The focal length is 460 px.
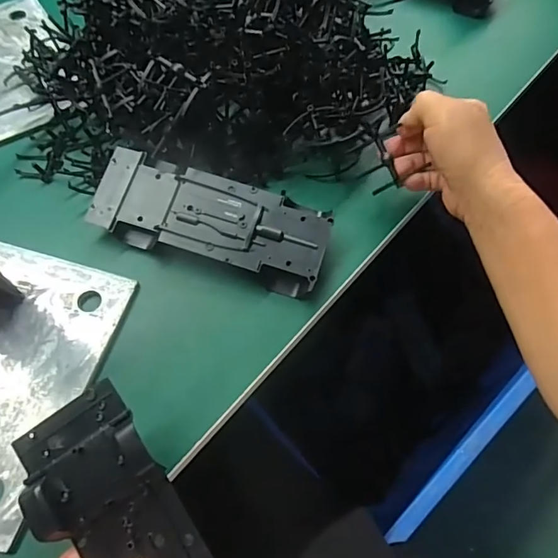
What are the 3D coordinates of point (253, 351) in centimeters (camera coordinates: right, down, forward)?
(-2.0, 5.8, 36.3)

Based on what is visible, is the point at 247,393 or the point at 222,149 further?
the point at 222,149

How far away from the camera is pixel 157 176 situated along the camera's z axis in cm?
38.8

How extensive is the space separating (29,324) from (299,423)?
0.567 meters

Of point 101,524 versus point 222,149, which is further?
point 222,149

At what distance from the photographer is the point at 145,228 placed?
37.8cm

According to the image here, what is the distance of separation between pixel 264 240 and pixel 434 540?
0.921m

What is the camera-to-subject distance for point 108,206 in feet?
1.245

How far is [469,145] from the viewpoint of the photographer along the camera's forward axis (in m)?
0.322

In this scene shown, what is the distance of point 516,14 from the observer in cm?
56.7

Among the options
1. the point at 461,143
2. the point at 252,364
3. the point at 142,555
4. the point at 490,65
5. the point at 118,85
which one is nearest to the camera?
the point at 142,555

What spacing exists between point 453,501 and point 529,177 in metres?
0.709

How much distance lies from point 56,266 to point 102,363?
0.095 meters

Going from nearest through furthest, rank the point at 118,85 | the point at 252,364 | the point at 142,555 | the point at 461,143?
the point at 142,555, the point at 461,143, the point at 252,364, the point at 118,85

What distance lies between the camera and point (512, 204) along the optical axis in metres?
0.308

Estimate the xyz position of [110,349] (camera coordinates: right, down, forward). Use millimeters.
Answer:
(-127, 53, 346)

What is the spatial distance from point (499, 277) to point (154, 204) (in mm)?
274

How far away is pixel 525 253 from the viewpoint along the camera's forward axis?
0.310 metres

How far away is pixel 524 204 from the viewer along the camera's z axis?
30.5cm

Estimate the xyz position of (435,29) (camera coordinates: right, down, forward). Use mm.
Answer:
(193, -306, 564)

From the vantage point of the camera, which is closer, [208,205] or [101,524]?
[101,524]

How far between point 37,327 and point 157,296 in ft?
0.299

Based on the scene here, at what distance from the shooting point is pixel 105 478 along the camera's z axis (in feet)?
0.883
